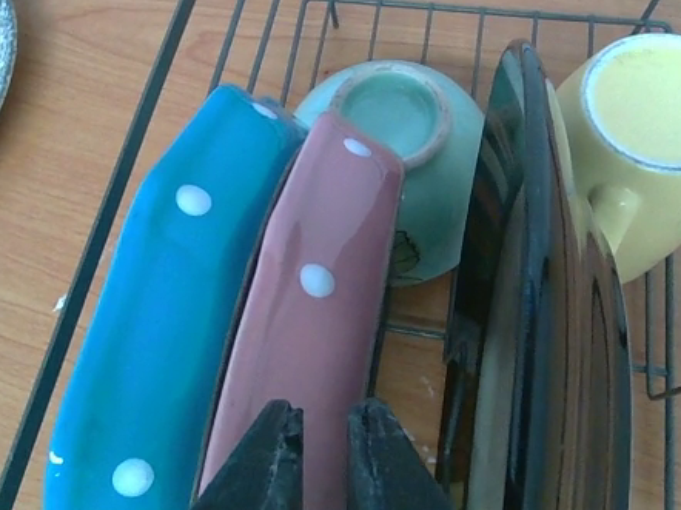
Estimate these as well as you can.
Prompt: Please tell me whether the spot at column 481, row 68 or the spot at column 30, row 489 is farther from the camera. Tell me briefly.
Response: the spot at column 481, row 68

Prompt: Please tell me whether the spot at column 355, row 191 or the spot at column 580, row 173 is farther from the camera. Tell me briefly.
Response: the spot at column 580, row 173

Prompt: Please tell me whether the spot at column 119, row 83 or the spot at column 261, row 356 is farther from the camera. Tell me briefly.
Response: the spot at column 119, row 83

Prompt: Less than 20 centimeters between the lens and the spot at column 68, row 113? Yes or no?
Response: no

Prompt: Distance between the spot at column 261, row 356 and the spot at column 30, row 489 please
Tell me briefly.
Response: About 24.3 centimeters.

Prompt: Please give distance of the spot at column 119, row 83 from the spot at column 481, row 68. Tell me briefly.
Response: 22.7 centimeters

